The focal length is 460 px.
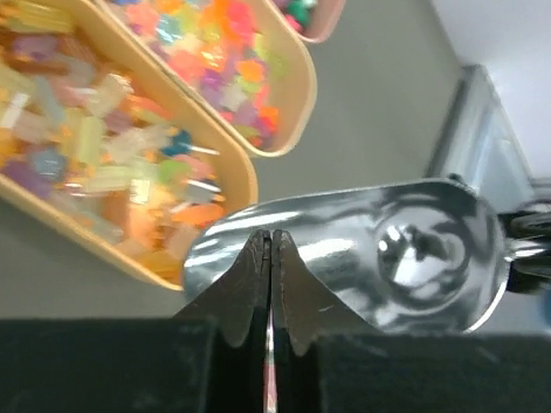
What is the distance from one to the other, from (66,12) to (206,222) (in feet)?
0.500

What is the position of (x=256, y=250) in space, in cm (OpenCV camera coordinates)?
(-0.5, 1.2, 12.3)

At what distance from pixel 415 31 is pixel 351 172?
0.781 feet

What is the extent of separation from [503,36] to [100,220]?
64.1 cm

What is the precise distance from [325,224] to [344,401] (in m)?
0.133

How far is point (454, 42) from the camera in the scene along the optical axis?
0.692 metres

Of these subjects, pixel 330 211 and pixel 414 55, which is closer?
pixel 330 211

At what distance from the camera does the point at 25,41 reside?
0.225 meters

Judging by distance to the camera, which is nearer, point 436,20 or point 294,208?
point 294,208

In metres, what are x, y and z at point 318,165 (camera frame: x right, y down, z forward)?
(0.040, -0.039, 0.427)

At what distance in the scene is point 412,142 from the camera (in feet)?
1.827

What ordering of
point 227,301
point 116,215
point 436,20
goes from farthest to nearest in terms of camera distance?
point 436,20, point 116,215, point 227,301

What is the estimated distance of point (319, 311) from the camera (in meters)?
0.084

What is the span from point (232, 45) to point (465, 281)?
243 mm

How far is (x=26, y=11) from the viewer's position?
0.728ft

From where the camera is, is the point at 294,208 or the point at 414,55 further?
the point at 414,55

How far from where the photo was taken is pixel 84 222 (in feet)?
0.839

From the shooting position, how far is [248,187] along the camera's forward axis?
12.48 inches

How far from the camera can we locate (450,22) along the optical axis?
66.5 cm

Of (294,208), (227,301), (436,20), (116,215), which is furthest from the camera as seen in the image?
(436,20)

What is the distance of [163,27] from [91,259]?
15.6 centimetres

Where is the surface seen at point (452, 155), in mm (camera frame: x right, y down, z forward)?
(243, -71, 629)

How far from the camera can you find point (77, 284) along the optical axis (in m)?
0.268
